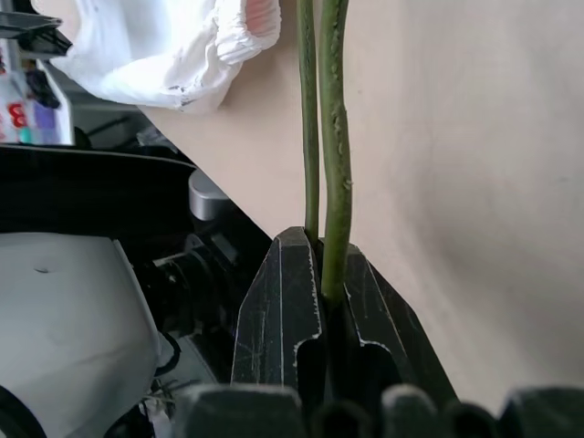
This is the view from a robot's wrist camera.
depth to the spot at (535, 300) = 0.117 metres
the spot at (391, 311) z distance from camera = 0.065 metres
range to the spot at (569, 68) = 0.102 metres
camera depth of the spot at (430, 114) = 0.133 metres
